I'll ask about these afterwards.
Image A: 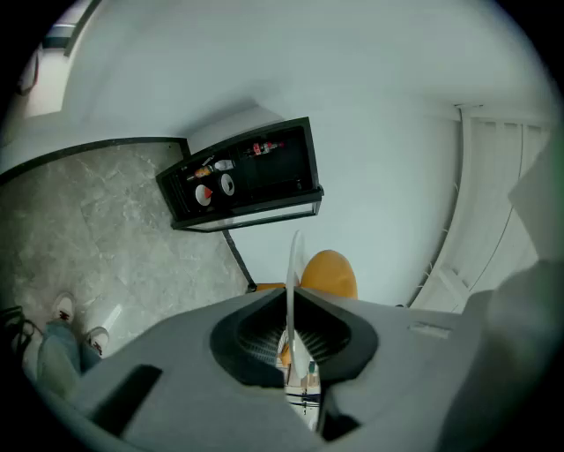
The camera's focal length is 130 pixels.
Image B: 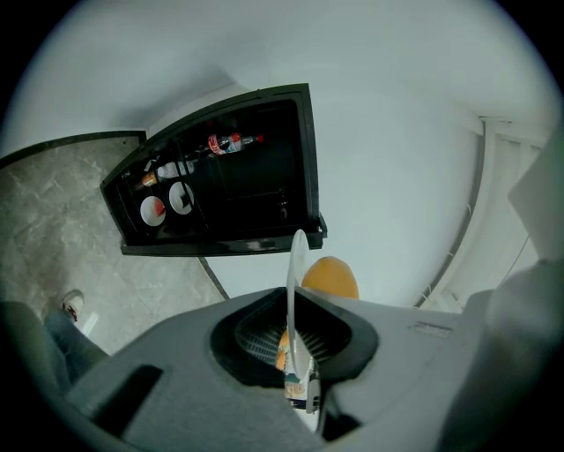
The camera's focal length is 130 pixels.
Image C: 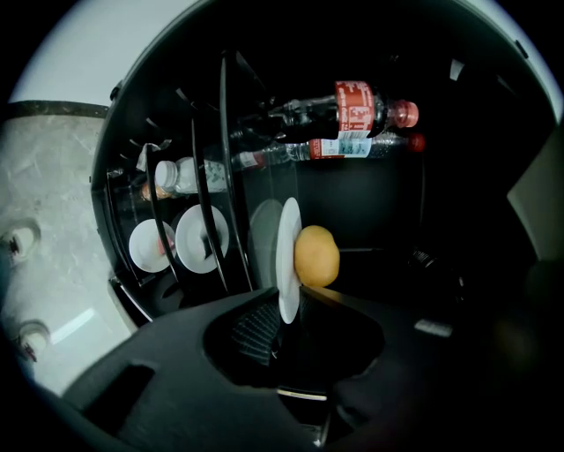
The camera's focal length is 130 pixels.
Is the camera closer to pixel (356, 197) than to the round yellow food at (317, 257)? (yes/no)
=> No
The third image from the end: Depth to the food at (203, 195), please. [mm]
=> Somewhere near 847 millimeters.
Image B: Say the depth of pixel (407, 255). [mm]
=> It's roughly 918 millimeters from the lens.
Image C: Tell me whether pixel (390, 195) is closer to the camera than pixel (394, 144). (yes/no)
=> No
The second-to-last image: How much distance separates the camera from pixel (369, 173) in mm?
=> Roughly 671 millimeters.
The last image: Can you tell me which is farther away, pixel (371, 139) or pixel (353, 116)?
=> That would be pixel (371, 139).
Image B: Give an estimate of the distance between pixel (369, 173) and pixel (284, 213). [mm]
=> Looks like 624 millimeters.
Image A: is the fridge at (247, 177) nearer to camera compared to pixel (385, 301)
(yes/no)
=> Yes
